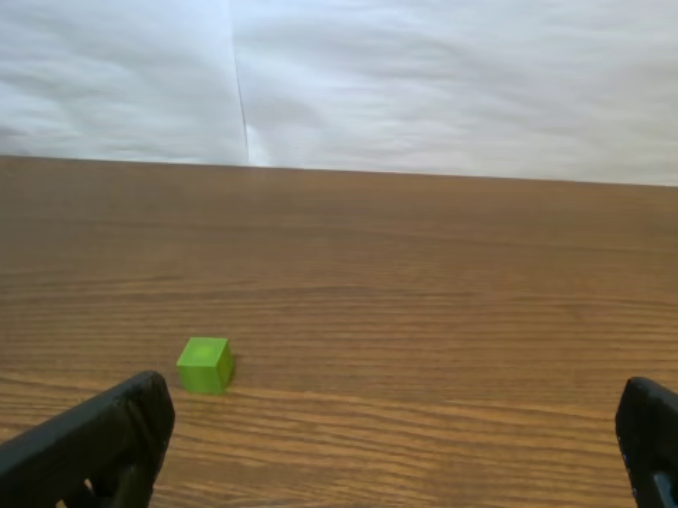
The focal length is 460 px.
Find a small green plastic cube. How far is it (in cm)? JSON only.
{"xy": [206, 360], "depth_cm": 30.0}
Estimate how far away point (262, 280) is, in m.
0.427
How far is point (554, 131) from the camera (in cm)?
60.1
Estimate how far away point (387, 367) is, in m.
0.336
